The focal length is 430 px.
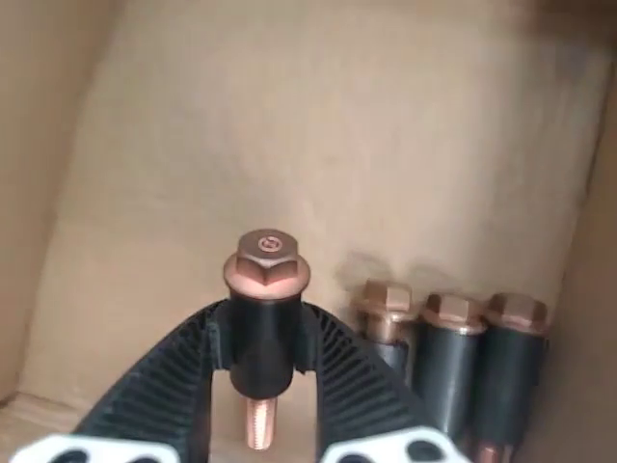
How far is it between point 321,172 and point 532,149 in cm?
8.0

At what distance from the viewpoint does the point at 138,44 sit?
17.7cm

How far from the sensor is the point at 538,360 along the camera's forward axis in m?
0.140

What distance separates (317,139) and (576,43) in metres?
0.103

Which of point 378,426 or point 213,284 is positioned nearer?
point 378,426

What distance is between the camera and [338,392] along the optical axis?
3.58 inches

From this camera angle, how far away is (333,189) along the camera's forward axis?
0.553 ft

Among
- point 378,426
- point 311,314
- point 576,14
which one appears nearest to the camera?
point 378,426

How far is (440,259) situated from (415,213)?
20 millimetres

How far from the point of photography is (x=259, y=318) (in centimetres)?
10.9

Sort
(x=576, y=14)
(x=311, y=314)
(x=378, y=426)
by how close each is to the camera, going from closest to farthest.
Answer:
(x=378, y=426) < (x=311, y=314) < (x=576, y=14)

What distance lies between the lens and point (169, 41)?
0.580 feet

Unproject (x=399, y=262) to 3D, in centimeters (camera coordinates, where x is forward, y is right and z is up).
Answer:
(16.5, 3.1, -1.2)

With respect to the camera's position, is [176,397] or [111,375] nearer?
[176,397]

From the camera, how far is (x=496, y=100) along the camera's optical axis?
0.544 ft

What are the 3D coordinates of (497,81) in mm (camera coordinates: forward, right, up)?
(166, 69, 57)

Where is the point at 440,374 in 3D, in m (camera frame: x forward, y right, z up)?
(0.141, 0.040, -0.046)

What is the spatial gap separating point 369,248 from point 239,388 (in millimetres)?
71

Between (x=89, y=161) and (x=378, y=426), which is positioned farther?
(x=89, y=161)

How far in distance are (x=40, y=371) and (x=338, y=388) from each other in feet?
0.453

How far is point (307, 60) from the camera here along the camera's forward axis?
17.3cm

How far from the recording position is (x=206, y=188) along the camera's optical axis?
6.78 inches

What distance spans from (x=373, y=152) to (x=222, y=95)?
0.065m
